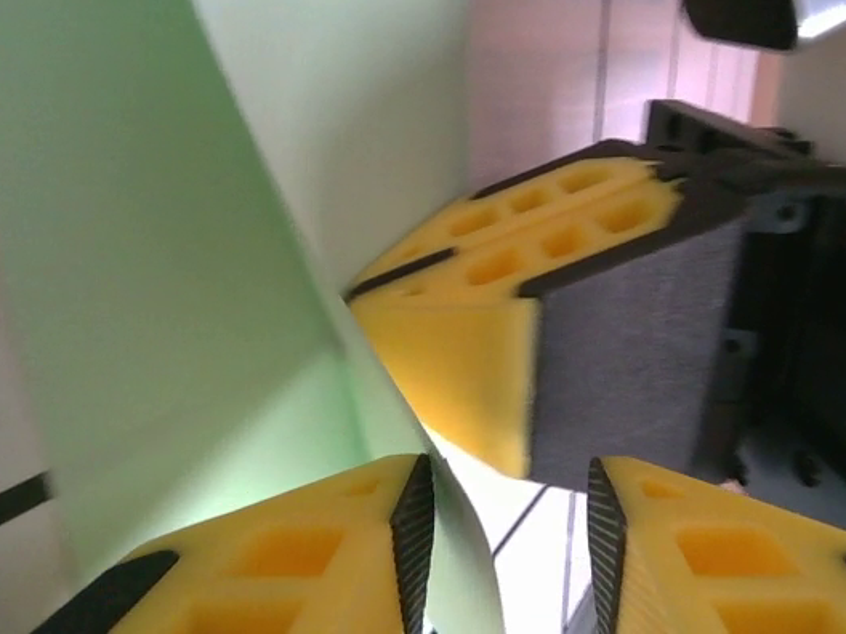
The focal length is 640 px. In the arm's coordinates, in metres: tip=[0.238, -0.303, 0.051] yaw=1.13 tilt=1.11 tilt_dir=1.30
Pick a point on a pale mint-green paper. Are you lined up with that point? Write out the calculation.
Pale mint-green paper: pixel (201, 385)
Where the gripper would land if it went straight down: (295, 413)
Offset right in the picture ≈ -0.017 m
Offset up in the picture ≈ 0.014 m
Picture right, in the arm's axes = (cos(yaw), sin(yaw)) = (cos(1.13), sin(1.13)) = (0.427, 0.904)
Picture up, in the arm's axes = (-sin(yaw), cos(yaw)) = (-0.904, 0.427)
Move = offset right × picture right + offset up × picture up = -0.017 × (0.427, 0.904) + 0.014 × (-0.904, 0.427) = (-0.020, -0.009) m
Goal = tip + move = (0.238, -0.303) + (-0.020, -0.009) = (0.218, -0.312) m
Distance to move = √((-0.020)² + (-0.009)²) = 0.022 m
Lined up (within 0.02 m)? 0.022 ≥ 0.02, so no
